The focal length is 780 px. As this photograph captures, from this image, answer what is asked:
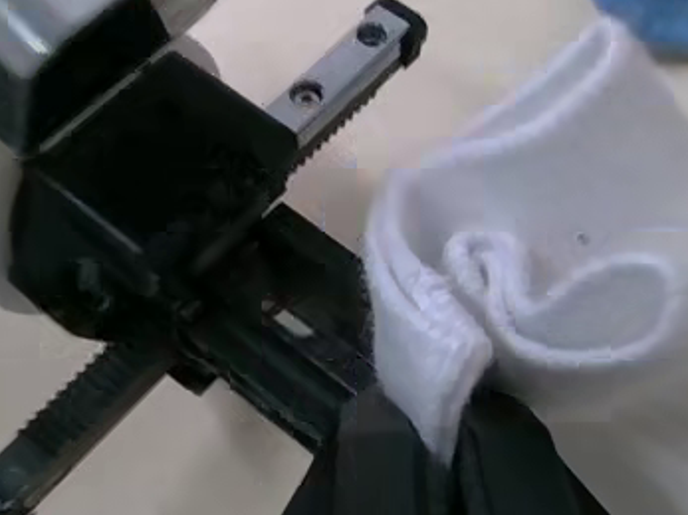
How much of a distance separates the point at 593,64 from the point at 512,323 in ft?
0.177

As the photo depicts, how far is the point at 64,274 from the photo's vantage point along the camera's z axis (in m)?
0.143

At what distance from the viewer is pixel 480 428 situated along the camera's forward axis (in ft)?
0.235

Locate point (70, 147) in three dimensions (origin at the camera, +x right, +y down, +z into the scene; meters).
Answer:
(-0.045, -0.018, 0.129)

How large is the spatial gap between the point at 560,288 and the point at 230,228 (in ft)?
0.206

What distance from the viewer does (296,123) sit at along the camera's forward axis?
5.66 inches

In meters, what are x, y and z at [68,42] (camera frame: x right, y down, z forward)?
(-0.033, -0.026, 0.095)

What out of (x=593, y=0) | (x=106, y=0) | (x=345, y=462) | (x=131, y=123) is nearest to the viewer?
(x=345, y=462)

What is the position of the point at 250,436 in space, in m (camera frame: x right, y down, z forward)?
(-0.024, 0.046, 0.195)

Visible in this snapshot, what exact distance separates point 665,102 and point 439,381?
68mm

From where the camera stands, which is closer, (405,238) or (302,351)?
(405,238)

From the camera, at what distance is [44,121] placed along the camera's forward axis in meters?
0.118

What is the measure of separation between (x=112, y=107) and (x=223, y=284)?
35 millimetres

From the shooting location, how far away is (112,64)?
0.120m

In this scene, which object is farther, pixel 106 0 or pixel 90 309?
pixel 90 309

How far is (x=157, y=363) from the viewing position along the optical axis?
5.83 inches

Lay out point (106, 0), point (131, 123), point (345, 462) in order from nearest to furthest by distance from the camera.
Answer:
point (345, 462)
point (106, 0)
point (131, 123)

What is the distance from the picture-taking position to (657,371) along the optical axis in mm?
86

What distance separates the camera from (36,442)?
0.454 ft

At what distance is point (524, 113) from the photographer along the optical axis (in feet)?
0.371

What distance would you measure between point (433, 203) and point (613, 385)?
0.113ft

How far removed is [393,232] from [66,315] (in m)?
0.081

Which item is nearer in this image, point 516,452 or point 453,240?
point 516,452
